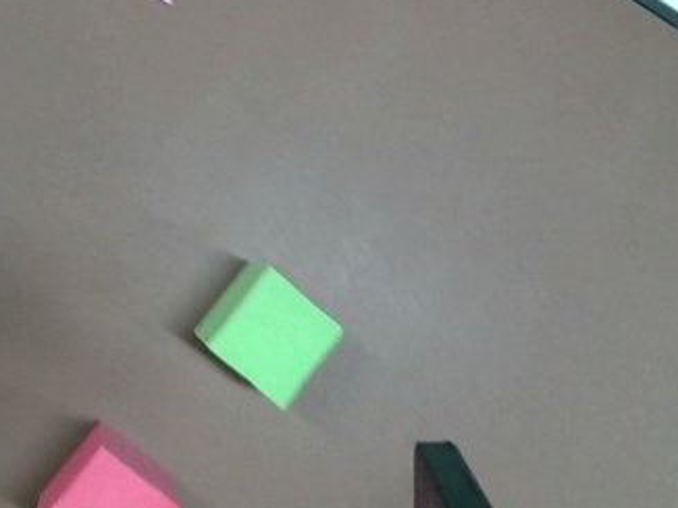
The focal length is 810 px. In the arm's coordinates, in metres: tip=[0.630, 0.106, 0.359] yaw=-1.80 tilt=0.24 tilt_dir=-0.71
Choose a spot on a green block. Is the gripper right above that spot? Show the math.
Green block: pixel (271, 334)
Going straight down, the gripper lands at: (146, 308)
Offset right in the image ≈ 0.071 m
Offset up in the image ≈ -0.012 m
Image right, in the arm's axes = (cos(yaw), sin(yaw)) = (cos(-1.80), sin(-1.80)) = (-0.227, -0.974)
Image up, in the arm's axes = (-sin(yaw), cos(yaw)) = (0.974, -0.227)
Move = offset right × image right + offset up × image up = 0.071 × (-0.227, -0.974) + (-0.012) × (0.974, -0.227) = (-0.028, -0.066) m
Goal = tip + move = (0.630, 0.106) + (-0.028, -0.066) = (0.602, 0.040) m
Distance to move = √((-0.028)² + (-0.066)²) = 0.072 m
Lined up (within 0.02 m)? 0.072 ≥ 0.02, so no
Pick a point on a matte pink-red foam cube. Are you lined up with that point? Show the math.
Matte pink-red foam cube: pixel (109, 504)
Going straight down, the gripper lands at: (146, 308)
Offset right in the image ≈ -0.023 m
Offset up in the image ≈ -0.104 m
Image right, in the arm's axes = (cos(yaw), sin(yaw)) = (cos(-1.80), sin(-1.80)) = (-0.227, -0.974)
Image up, in the arm's axes = (-sin(yaw), cos(yaw)) = (0.974, -0.227)
Move = offset right × image right + offset up × image up = -0.023 × (-0.227, -0.974) + (-0.104) × (0.974, -0.227) = (-0.096, 0.046) m
Goal = tip + move = (0.630, 0.106) + (-0.096, 0.046) = (0.534, 0.152) m
Distance to move = √((-0.096)² + 0.046²) = 0.106 m
Lined up (within 0.02 m)? 0.106 ≥ 0.02, so no
